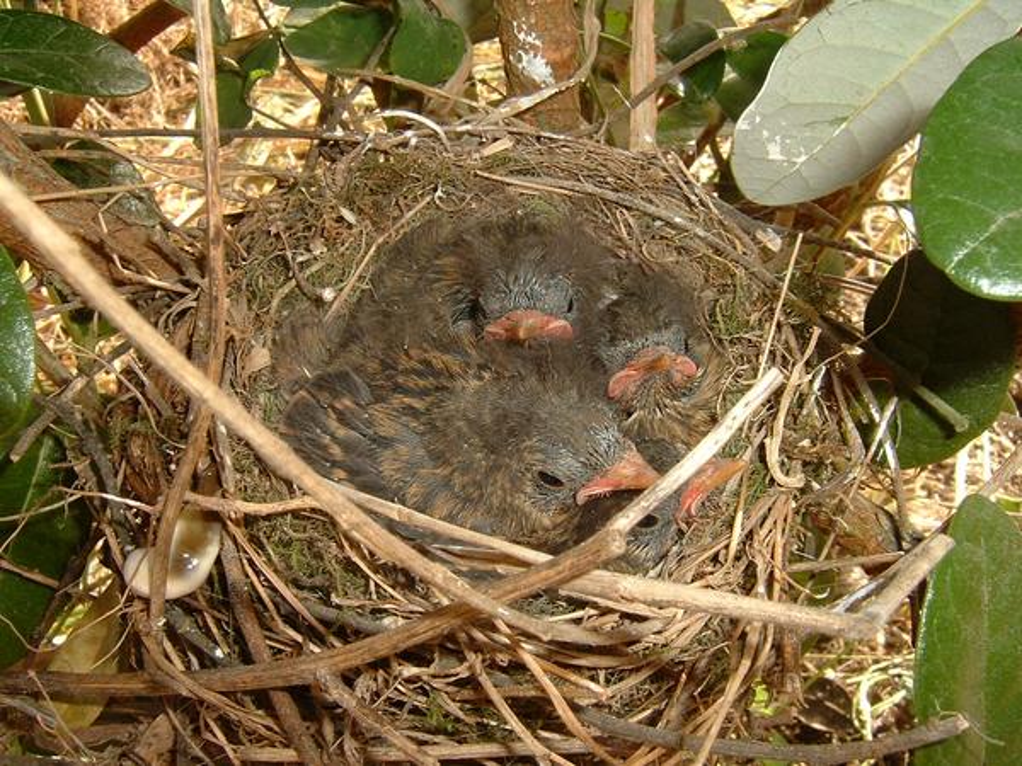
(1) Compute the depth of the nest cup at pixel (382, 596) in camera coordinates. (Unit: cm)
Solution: 33.3 cm
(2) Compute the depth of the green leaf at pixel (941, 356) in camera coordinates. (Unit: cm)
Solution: 33.5 cm
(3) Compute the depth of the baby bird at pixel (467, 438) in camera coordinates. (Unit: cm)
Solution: 37.6 cm
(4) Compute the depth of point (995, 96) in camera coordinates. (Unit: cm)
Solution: 26.1 cm
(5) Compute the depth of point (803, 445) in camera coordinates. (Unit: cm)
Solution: 35.0 cm
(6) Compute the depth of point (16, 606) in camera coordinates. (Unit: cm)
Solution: 33.4 cm
